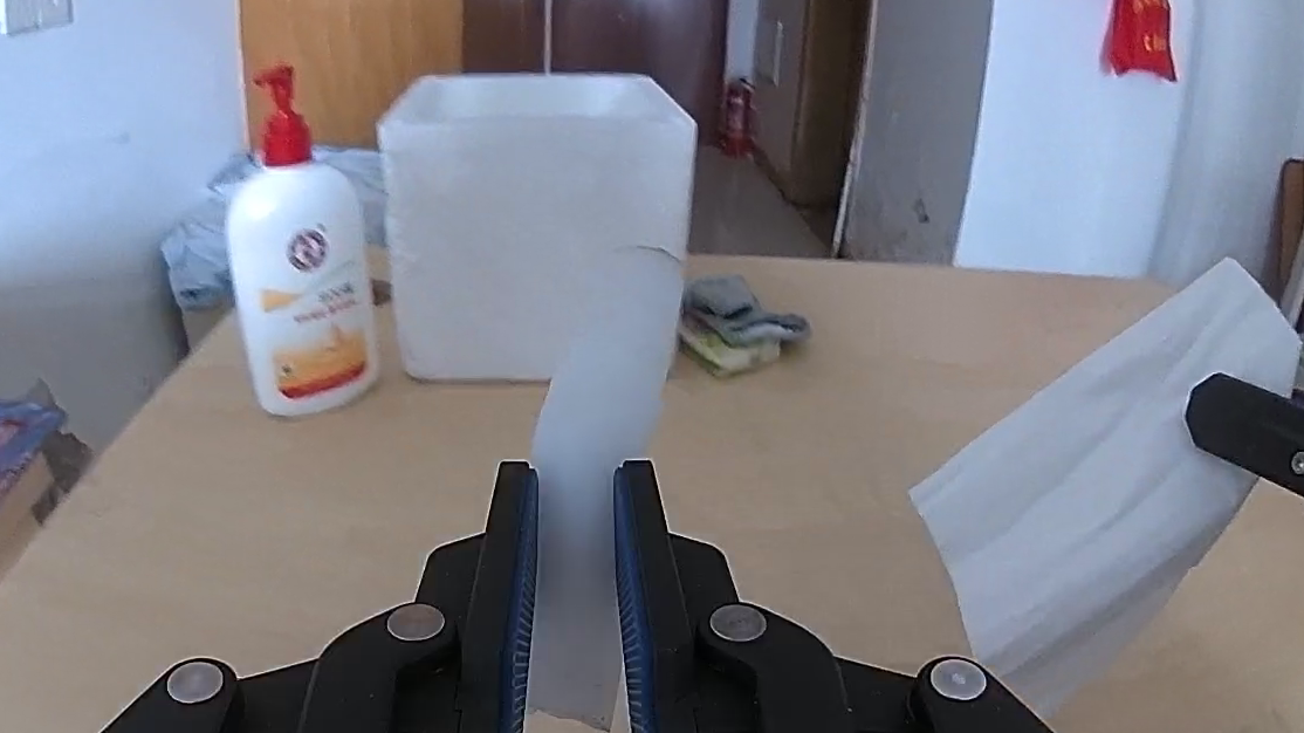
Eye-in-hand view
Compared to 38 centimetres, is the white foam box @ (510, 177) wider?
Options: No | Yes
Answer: No
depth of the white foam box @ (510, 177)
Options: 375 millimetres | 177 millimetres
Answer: 375 millimetres
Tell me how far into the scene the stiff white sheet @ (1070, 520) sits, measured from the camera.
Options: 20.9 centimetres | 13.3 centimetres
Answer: 13.3 centimetres
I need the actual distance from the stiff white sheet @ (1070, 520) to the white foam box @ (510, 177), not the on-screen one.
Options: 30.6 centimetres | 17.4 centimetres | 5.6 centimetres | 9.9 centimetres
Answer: 30.6 centimetres
